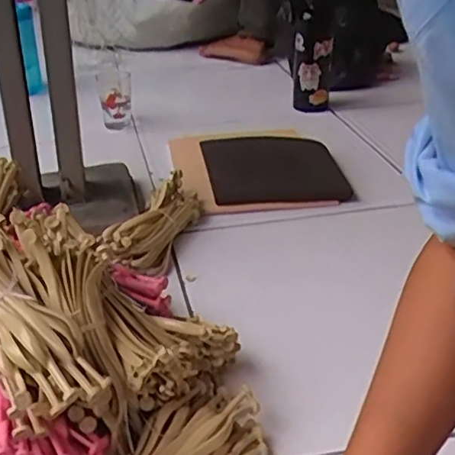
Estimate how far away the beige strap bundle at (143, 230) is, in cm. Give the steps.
Edges: (112, 263), (195, 192)
Real size ≈ 14.8 cm
Apparent size = √((195 - 112)² + (263 - 192)²) = 109 px
Focal length ≈ 610 px
Depth = focal length × real size / apparent size = 610 × 14.8 / 109 = 82.8 cm
